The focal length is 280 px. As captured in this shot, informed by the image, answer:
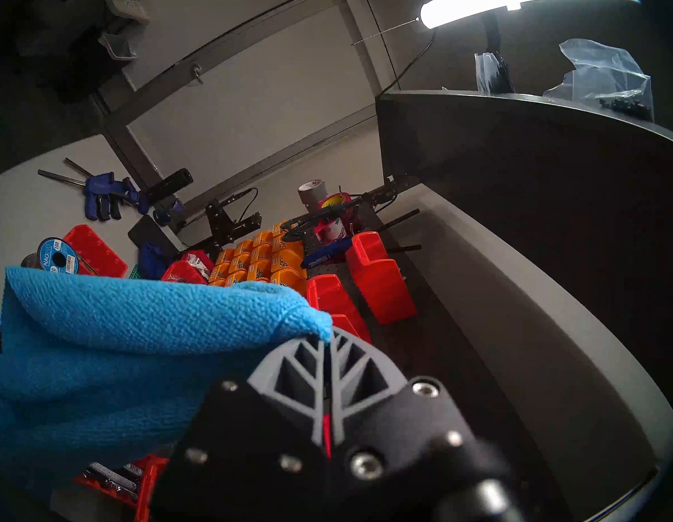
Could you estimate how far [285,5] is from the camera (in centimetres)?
174.6

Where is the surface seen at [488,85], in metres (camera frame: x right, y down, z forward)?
(0.245, -0.279, 0.392)

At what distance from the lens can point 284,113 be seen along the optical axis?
7.146 ft

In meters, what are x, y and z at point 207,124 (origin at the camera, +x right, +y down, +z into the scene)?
(-1.071, -1.137, 2.110)

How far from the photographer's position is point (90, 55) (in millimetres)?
1409

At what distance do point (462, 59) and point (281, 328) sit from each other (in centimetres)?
272.0

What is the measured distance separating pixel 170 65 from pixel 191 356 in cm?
264.5

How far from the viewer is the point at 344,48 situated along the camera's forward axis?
199.1 cm

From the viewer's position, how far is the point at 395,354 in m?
0.472

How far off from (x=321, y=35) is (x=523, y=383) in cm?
250.3

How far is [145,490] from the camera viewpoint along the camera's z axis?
256 mm

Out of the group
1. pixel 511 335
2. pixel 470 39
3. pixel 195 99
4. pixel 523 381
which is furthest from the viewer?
pixel 195 99

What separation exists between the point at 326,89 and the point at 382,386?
2.519 m

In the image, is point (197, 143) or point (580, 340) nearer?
point (580, 340)

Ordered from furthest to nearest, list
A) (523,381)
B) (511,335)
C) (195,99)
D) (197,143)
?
1. (197,143)
2. (195,99)
3. (511,335)
4. (523,381)

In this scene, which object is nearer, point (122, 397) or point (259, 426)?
point (259, 426)

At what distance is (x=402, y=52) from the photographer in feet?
6.740

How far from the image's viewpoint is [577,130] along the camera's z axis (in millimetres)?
250

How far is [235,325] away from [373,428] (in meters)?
0.067

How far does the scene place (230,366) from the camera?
11.2cm

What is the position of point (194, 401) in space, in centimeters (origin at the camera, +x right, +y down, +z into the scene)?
(-6.0, 6.0, 10.8)

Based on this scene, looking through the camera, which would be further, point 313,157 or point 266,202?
point 313,157

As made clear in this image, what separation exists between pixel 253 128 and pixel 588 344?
2467 millimetres
